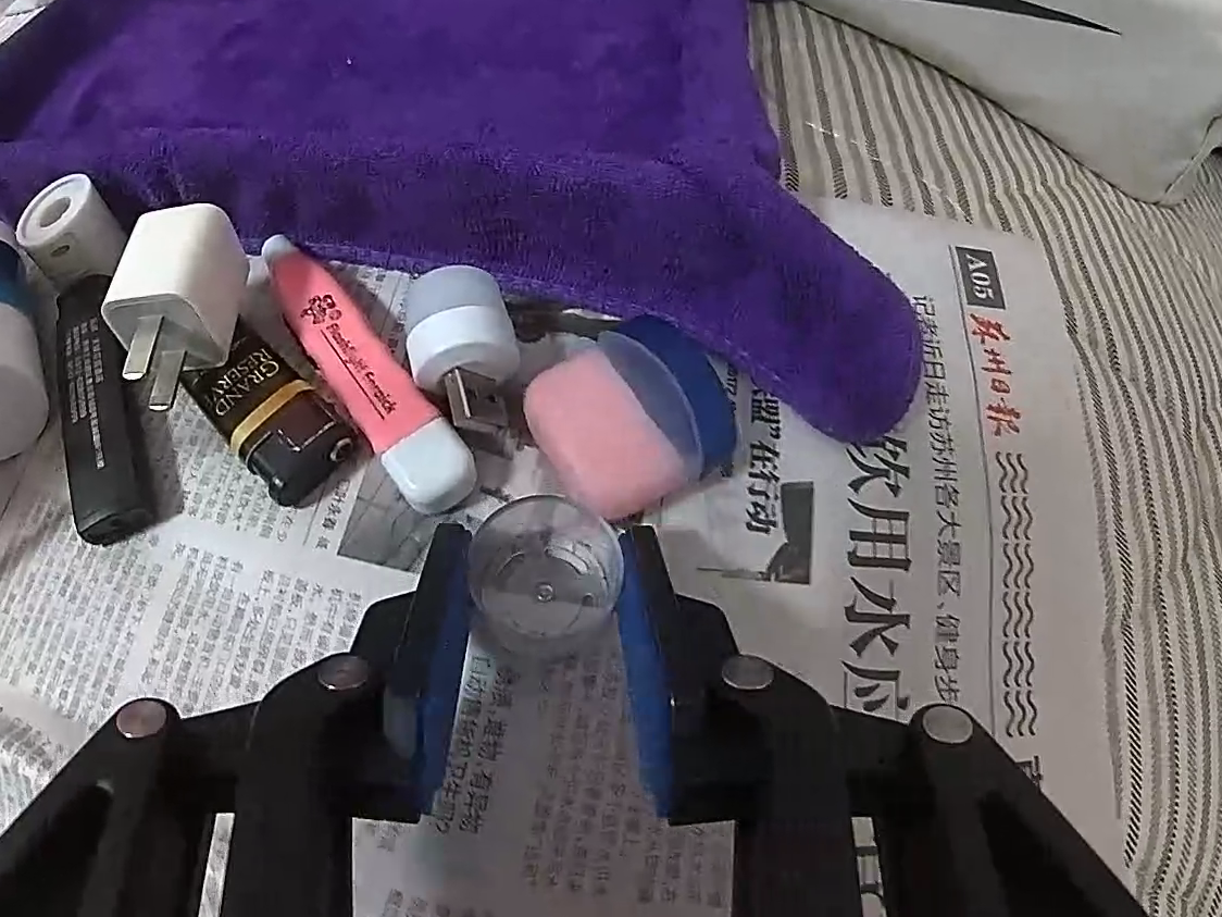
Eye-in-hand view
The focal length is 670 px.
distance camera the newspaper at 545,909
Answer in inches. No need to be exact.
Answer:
3
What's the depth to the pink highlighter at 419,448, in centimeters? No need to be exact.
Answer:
13
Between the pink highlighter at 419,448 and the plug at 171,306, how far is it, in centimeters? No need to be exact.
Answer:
6
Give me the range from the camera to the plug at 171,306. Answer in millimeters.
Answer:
124
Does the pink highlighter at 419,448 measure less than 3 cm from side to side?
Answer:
Yes
